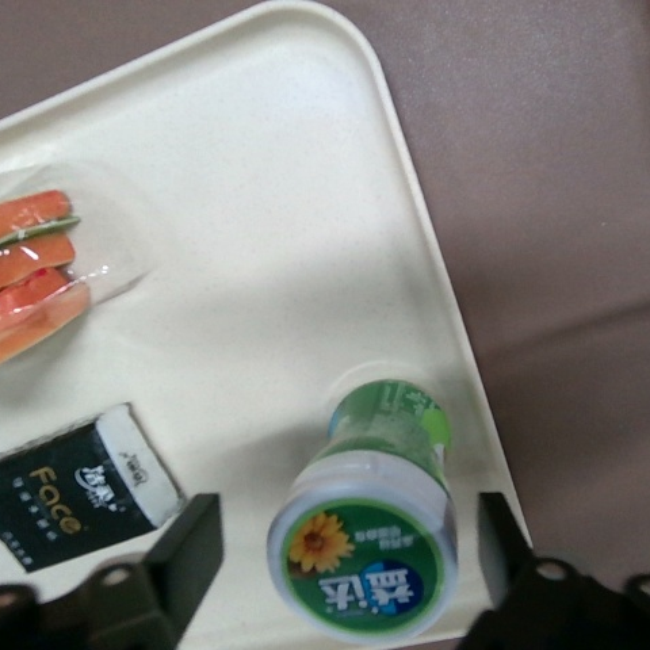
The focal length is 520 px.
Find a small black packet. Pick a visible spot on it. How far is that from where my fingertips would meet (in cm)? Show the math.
Where the fingertips would meet: at (353, 505), depth ≈ 15.5 cm
Small black packet: at (84, 488), depth ≈ 21.4 cm
Forward = object depth - fingertip depth = 21.4 - 15.5 = 5.9 cm
Right of the fingertips ≈ -11.5 cm
Down from the fingertips ≈ 1.4 cm
Total distance = √(forward² + right² + down²) = √(5.9² + (-11.5)² + 1.4²) = 13.0 cm
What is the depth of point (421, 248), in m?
0.200
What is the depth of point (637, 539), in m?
0.224
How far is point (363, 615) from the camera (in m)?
0.147
